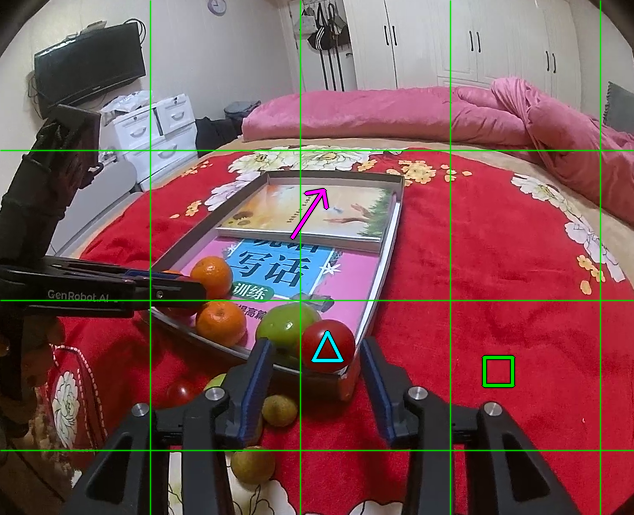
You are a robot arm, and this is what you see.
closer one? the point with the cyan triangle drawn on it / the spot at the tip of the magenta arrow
point with the cyan triangle drawn on it
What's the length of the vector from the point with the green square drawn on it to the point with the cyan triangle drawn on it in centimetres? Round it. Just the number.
13
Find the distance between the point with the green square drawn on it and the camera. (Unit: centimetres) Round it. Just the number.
13
